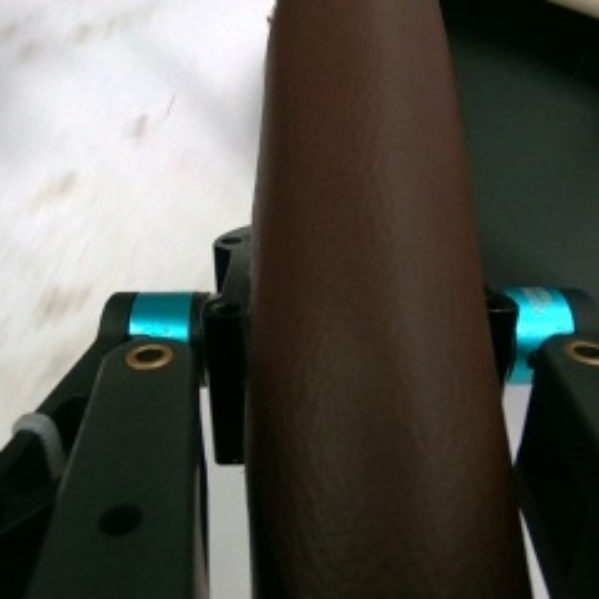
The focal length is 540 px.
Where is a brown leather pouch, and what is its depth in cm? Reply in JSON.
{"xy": [385, 520], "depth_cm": 6.3}
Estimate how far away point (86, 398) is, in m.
0.08
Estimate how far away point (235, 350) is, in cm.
8.6
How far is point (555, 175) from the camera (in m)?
0.23
